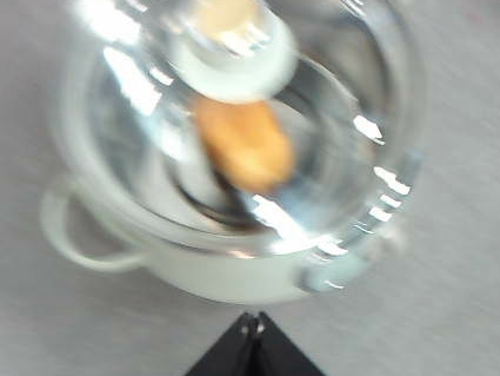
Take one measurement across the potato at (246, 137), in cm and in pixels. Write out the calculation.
Real span ≈ 5.8 cm
Edges: (210, 158), (276, 120)
Span in pixels = √((276 - 210)² + (158 - 120)²) = 76 px
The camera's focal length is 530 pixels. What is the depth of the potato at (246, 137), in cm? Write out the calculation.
Distance from the camera = focal length × real span / span in pixels = 530 × 5.8 / 76 = 40.4 cm
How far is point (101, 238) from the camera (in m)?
0.465
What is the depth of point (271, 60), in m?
0.307
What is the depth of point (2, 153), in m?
0.502
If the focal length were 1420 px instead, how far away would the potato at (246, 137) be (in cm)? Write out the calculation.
Distance from the camera = focal length × real span / span in pixels = 1420 × 5.8 / 76 = 108.4 cm
